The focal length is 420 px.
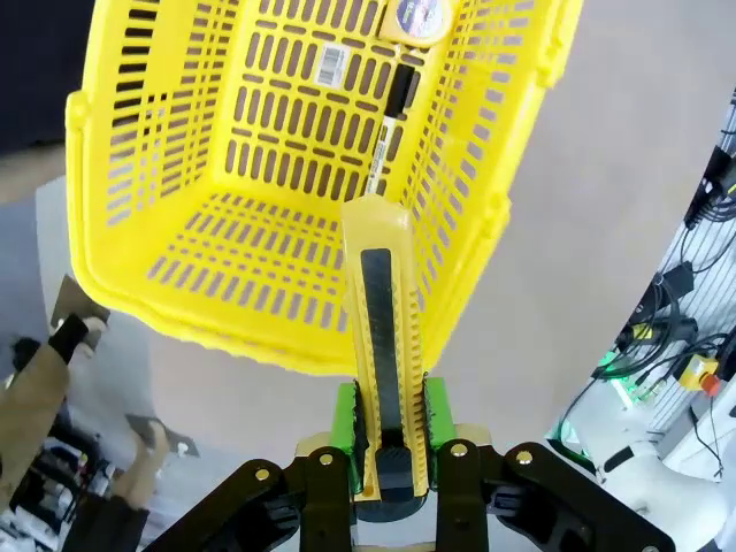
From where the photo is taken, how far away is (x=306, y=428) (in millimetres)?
577

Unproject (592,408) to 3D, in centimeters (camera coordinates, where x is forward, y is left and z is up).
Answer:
(67.1, -42.7, -24.5)

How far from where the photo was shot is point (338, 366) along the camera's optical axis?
0.880 feet

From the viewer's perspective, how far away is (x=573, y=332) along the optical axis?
482mm

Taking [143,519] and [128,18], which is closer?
[128,18]

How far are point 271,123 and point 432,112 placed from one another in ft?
0.493

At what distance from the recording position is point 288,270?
0.323 m

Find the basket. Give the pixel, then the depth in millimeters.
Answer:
[219, 230], 339 millimeters

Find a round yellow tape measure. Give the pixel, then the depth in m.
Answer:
[420,15], 0.298 m

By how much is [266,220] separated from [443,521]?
0.327m

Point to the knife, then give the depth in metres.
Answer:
(382, 335), 0.125 metres

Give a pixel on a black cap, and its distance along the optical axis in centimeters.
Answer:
(391,114), 35.2 centimeters

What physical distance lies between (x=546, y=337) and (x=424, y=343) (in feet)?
0.967

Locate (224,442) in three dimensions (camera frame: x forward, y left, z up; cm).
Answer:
(60.9, 22.6, -26.5)

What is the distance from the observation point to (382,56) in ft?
1.102

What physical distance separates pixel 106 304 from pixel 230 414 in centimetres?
37.2

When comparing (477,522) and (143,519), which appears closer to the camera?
(477,522)

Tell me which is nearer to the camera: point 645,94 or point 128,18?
point 128,18

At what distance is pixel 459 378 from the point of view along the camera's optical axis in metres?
0.520

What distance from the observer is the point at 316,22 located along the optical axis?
32.3 centimetres

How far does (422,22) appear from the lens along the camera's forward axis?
11.86 inches
